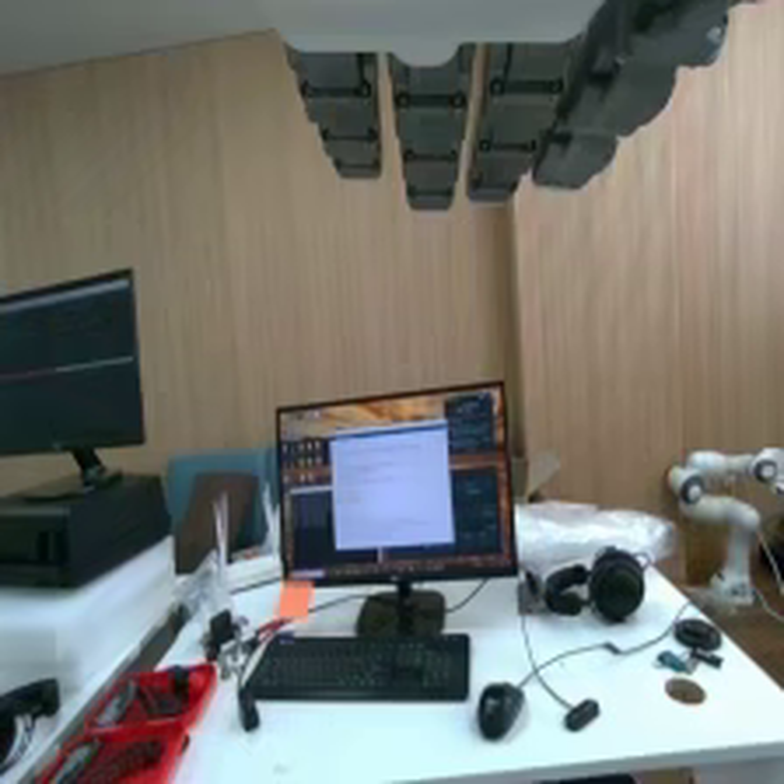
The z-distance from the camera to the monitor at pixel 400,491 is 42.2 inches.
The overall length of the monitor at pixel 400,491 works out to 20.3 inches.
